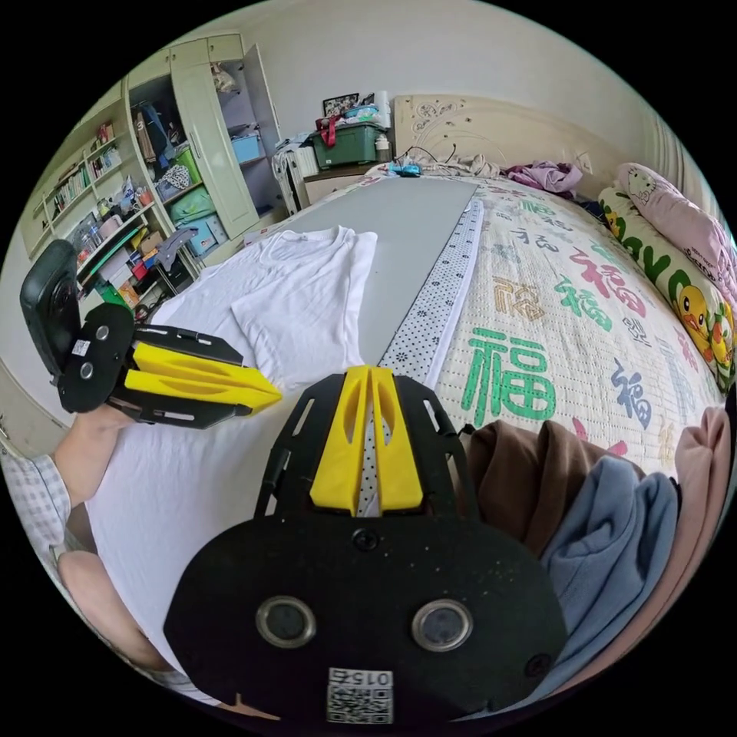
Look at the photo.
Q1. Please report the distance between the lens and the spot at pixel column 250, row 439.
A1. It's roughly 182 mm from the lens.

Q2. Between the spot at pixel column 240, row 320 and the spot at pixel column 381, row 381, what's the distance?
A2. My estimate is 265 mm.

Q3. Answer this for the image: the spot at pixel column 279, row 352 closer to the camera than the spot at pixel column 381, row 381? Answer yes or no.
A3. no

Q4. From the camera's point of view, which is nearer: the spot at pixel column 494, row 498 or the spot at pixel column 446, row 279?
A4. It's the spot at pixel column 494, row 498.

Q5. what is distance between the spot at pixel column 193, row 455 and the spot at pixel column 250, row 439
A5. roughly 75 mm

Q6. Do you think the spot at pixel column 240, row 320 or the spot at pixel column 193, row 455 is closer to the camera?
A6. Closer: the spot at pixel column 193, row 455

